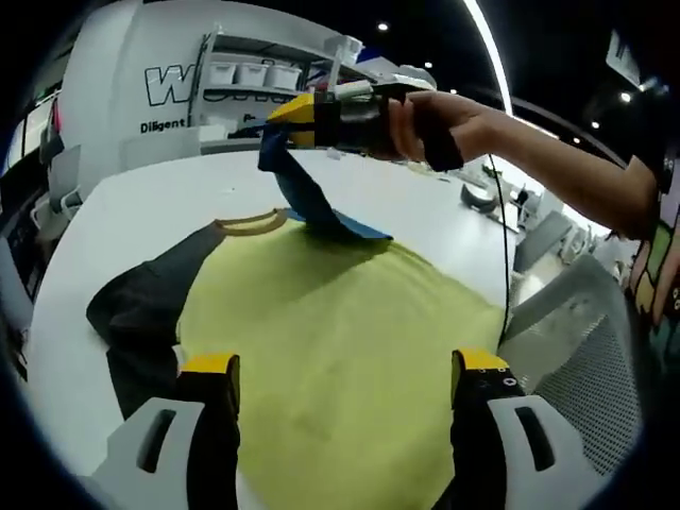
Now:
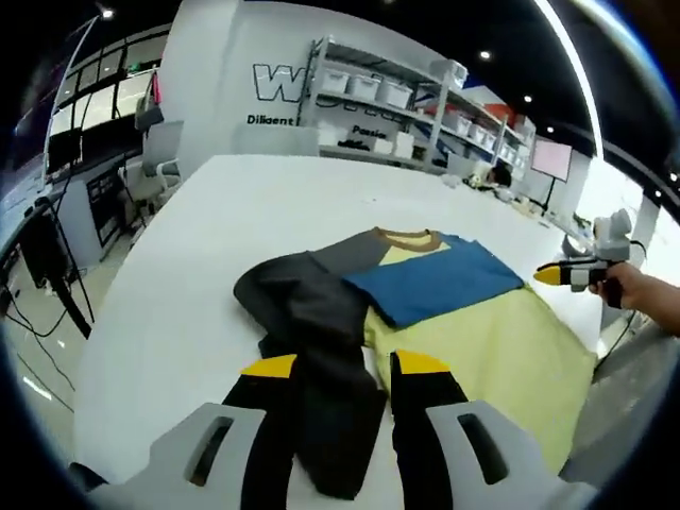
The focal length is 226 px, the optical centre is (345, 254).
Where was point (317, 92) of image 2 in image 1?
[204, 88]
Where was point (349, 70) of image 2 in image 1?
[237, 60]
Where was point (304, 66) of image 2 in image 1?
[194, 62]
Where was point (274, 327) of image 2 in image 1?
[109, 338]
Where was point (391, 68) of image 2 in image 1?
[281, 51]
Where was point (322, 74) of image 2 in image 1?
[209, 69]
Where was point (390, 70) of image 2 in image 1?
[281, 53]
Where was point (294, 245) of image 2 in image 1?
[140, 257]
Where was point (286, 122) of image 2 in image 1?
[178, 124]
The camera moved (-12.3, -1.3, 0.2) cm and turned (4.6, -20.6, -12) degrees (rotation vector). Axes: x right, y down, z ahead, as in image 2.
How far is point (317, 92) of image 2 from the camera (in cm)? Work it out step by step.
Match in image 1: (204, 88)
Lens distortion: too large to triangulate
Depth ≈ 162.7 cm
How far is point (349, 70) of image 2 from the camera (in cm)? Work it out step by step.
Match in image 1: (237, 60)
Lens distortion: too large to triangulate
Depth ≈ 201.9 cm
